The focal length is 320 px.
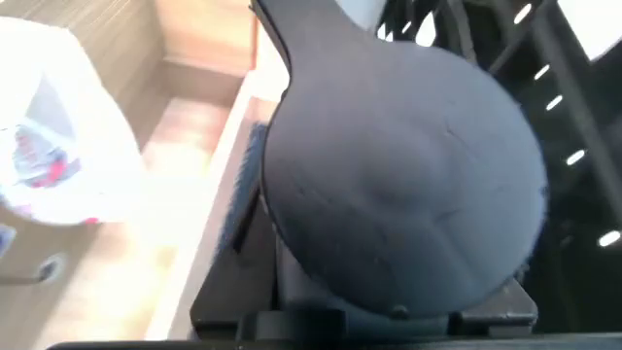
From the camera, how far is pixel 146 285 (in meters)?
0.641

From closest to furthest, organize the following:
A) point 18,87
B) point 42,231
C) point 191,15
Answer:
point 18,87 → point 42,231 → point 191,15

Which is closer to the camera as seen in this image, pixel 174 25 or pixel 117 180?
pixel 117 180

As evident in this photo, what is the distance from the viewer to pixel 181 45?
842 mm

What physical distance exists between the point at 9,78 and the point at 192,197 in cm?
46.0

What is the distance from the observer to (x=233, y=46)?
82.6cm

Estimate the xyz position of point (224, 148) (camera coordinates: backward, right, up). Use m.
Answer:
(-0.712, -0.195, 0.057)

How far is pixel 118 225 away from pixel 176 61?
464 millimetres

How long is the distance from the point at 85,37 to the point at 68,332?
524mm

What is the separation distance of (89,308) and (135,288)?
0.081 m

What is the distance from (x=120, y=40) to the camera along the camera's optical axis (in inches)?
24.73

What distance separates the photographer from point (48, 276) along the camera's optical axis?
0.546 metres

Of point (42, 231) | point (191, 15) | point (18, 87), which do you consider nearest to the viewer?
point (18, 87)

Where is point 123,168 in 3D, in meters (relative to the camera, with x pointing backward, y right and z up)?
(-0.587, -0.349, 0.009)

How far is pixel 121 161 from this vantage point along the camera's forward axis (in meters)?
0.578

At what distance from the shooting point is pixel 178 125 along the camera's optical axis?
0.906 m

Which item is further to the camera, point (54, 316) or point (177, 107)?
point (177, 107)

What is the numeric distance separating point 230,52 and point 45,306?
0.676 metres

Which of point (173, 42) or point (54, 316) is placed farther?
point (173, 42)

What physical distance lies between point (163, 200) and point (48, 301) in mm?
284

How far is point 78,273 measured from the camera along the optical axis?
0.625 meters

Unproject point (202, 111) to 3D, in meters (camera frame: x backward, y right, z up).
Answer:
(-0.957, -0.328, 0.189)

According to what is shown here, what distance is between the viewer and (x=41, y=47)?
35.8 cm
